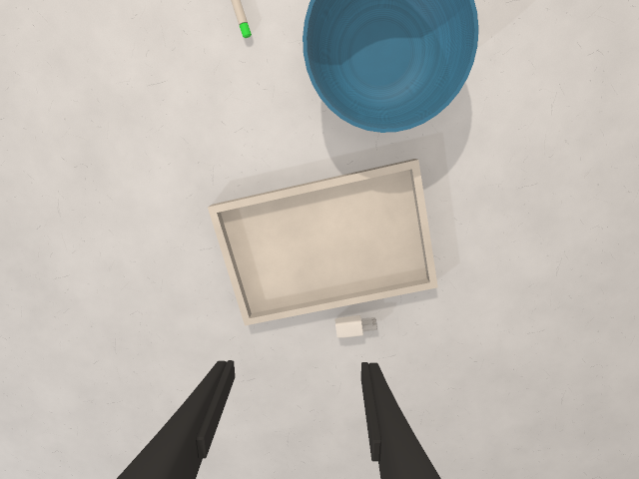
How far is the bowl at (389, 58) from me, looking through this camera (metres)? 0.322 metres
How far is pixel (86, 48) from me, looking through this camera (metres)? 0.328 metres
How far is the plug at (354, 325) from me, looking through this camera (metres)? 0.382 metres
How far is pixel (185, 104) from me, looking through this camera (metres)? 0.339 metres
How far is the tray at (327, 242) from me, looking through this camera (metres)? 0.370 metres
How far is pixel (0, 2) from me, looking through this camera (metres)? 0.319 metres
